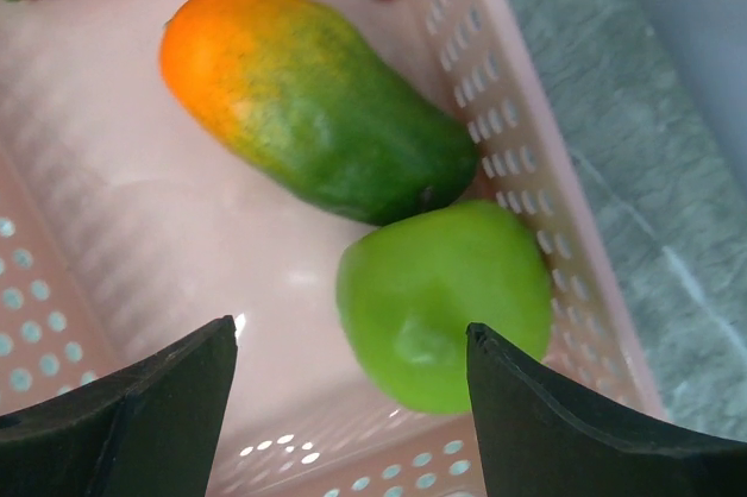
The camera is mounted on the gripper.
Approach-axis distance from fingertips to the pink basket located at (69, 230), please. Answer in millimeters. Roughly 81 mm.
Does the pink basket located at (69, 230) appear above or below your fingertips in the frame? In the frame, the pink basket located at (69, 230) is above the fingertips.
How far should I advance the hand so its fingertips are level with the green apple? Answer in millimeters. Estimated 21 mm.
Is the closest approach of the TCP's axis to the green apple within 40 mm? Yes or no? yes
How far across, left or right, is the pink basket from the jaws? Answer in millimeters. About 131 mm to the left.
